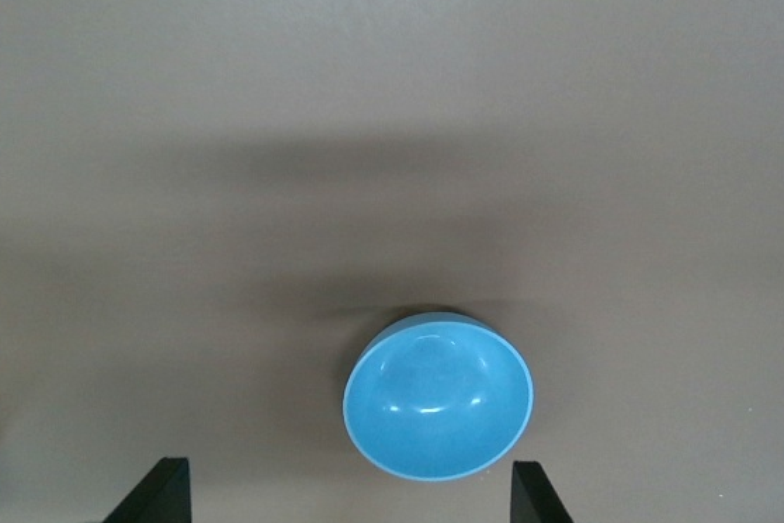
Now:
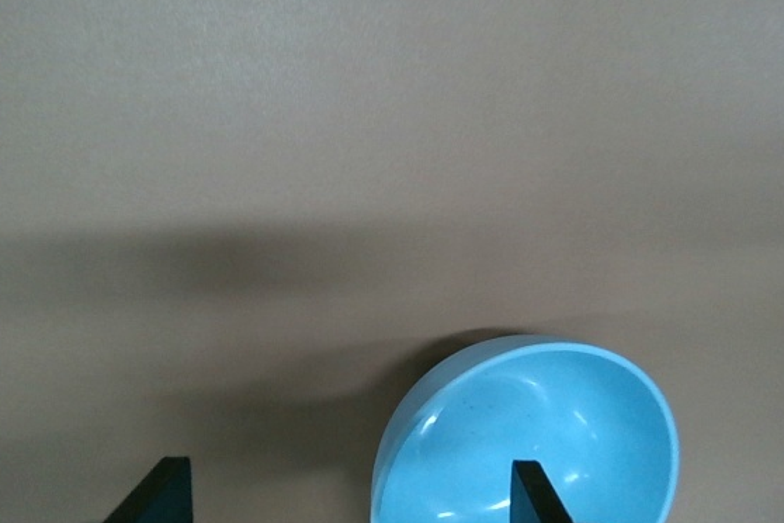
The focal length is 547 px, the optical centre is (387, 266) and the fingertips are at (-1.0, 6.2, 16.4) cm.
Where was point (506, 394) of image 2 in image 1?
[441, 346]
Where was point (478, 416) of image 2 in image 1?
[419, 356]
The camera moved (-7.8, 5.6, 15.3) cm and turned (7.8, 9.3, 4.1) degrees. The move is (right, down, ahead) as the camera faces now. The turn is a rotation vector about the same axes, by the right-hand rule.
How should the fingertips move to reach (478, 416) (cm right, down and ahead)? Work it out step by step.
In image 1: (419, 356)
Lens distortion: small
Without the rotation = (419, 356) rotated by (-7.8, -9.3, -4.1) degrees = (339, 436)
Parallax in x = 339 - 478 = -139 px
Pixels from centre = 339 - 387 = -48 px
Depth = (focal length · move right - pixels from centre · move ahead) / parallax = (547 · (-7.8) - (-48) · 15.3) / (-139) = (-4266.6 - (-734.4)) / (-139) = -3532.2 / (-139) = 25.4 cm
Right of the camera = (x - centre x) · depth / focal length = (478 - 387) · 25.4 / 547 = 4.2 cm
Down from the camera = (y - centre y) · depth / focal length = (416 - 266) · 25.4 / 547 = 7.0 cm
Offset = (right, down, depth) - fingertips = (4.2, 7.0, 25.4) - (-1.0, 6.2, 16.4) = (5.2, 0.8, 9.0) cm
Is that point where the fingertips would close? no
